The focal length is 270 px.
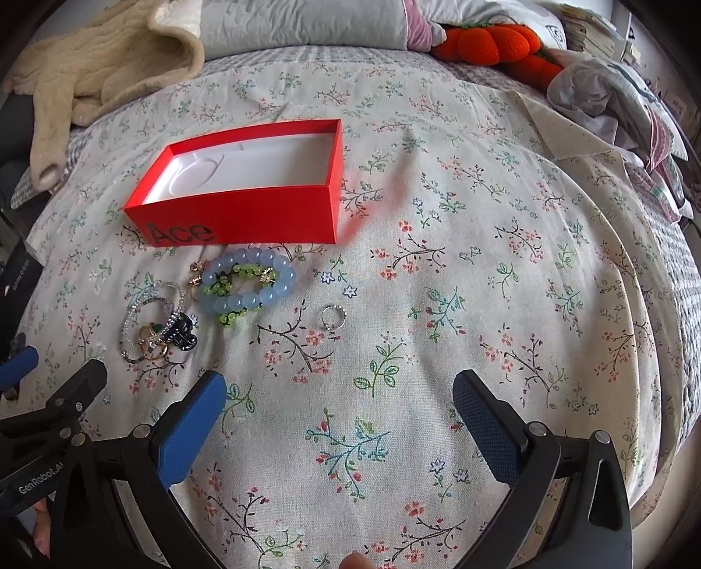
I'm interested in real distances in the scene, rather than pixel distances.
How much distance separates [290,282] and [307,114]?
0.280 metres

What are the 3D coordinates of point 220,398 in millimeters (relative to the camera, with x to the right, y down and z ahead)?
(-51, 43, 98)

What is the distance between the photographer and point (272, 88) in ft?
1.143

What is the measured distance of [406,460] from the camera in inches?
5.17

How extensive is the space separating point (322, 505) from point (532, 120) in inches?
22.81

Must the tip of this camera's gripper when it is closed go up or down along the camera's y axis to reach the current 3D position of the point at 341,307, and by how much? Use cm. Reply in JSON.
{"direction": "up", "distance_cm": 2.9}

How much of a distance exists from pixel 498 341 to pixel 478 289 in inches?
1.65

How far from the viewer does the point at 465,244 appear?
0.676ft

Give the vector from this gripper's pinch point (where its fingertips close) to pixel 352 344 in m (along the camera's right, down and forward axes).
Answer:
(0.005, -0.006, 0.037)

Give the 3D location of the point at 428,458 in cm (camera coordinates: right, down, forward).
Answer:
(5.0, 9.4, 13.1)

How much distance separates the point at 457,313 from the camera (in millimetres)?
178

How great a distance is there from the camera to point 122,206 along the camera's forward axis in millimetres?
239

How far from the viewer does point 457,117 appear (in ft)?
1.114

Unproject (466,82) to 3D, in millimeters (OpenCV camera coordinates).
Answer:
(230, -400, 343)

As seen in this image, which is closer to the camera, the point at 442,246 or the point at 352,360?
the point at 352,360

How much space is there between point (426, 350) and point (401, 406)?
1.62 inches

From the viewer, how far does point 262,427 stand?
136mm

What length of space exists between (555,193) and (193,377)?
419 mm

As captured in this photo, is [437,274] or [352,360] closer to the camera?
[352,360]

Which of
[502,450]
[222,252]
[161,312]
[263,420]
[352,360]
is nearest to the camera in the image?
[502,450]

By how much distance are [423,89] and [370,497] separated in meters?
0.526

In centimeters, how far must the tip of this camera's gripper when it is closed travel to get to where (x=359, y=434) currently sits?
4.3

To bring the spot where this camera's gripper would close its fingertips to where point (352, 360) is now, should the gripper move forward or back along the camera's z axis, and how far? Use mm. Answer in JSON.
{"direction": "forward", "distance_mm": 31}

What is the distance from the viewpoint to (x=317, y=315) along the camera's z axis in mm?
177

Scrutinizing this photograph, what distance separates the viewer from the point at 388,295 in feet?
0.608

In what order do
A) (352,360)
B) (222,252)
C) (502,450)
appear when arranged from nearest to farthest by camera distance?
1. (502,450)
2. (352,360)
3. (222,252)

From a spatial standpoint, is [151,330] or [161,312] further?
[161,312]
